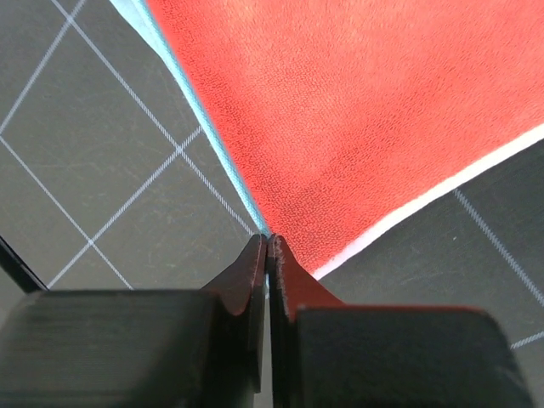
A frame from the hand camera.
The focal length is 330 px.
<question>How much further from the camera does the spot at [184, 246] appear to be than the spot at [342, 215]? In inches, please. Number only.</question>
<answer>1.9</answer>
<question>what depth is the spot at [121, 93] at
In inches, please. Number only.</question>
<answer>8.2</answer>
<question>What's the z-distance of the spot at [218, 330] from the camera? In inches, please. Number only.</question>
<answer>1.6</answer>
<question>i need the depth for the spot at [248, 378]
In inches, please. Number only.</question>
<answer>2.7</answer>
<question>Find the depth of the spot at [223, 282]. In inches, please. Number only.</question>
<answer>3.5</answer>
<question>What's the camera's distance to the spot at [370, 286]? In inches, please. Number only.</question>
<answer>7.9</answer>
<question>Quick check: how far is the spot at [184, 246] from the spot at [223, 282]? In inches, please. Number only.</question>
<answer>5.8</answer>
